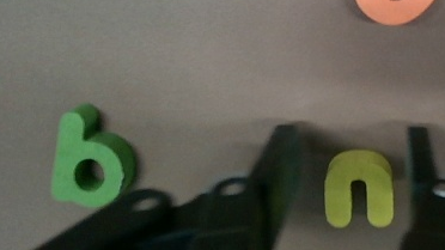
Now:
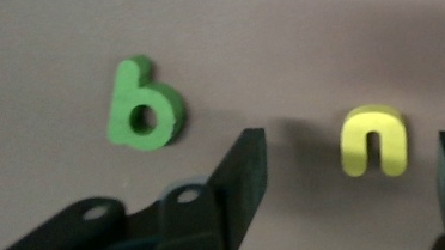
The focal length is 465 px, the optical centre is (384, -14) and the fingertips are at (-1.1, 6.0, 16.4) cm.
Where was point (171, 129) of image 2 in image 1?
[120, 184]
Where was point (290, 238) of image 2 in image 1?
out of view
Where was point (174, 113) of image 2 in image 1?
[122, 166]
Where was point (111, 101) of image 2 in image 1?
[55, 156]
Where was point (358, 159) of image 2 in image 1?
[343, 209]
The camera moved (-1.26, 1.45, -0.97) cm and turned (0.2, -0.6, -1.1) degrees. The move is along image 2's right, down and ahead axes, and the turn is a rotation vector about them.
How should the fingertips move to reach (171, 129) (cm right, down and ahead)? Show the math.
Same point in image 1: (120, 184)
Lens distortion: small
Without the rotation = (120, 184) rotated by (-0.2, 0.6, 1.1) degrees = (122, 180)
Disparity in y = 180 − 129 = 51 px
Pixels from centre = 180 − (-14) = 194 px
Depth = (focal length × move down − pixels from centre × move ahead) / disparity = (465 × 1.45 − 194 × (-0.97)) / 51 = (674.25 − (-188.18)) / 51 = 862.43 / 51 = 16.9 cm
Right of the camera = (x − centre x) × depth / focal length = (171 − 384) × 16.9 / 465 = -7.7 cm
Down from the camera = (y − centre y) × depth / focal length = (129 − (-14)) × 16.9 / 465 = 5.2 cm
Offset = (right, down, depth) − fingertips = (-7.7, 5.2, 16.9) − (-1.1, 6.0, 16.4) = (-6.6, -0.8, 0.5) cm
Would the fingertips close on that exact spot? no
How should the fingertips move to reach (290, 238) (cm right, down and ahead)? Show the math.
Same point in image 1: out of view, so can't triangulate
Depth ≈ 17.7 cm
Right of the camera = (x − centre x) × depth / focal length = (290 − 384) × 17.7 / 465 = -3.6 cm
Down from the camera = (y − centre y) × depth / focal length = (238 − (-14)) × 17.7 / 465 = 9.6 cm
Offset = (right, down, depth) − fingertips = (-3.6, 9.6, 17.7) − (-1.1, 6.0, 16.4) = (-2.5, 3.6, 1.3) cm
Would the fingertips close on that exact spot? no
